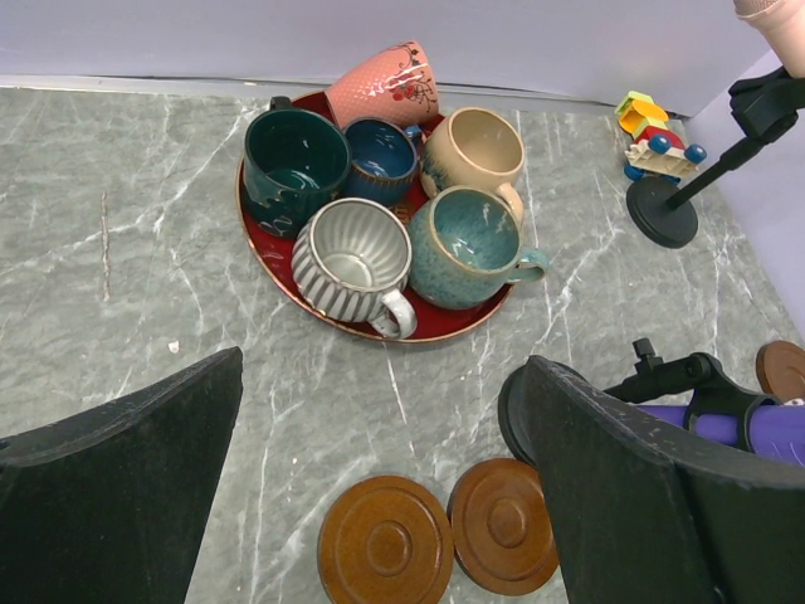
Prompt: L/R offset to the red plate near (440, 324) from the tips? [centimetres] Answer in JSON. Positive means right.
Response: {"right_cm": 4.2}

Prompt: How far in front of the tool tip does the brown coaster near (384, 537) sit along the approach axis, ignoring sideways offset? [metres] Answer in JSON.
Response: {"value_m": 0.023}

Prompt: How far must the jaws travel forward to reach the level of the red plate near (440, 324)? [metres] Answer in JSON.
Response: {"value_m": 0.208}

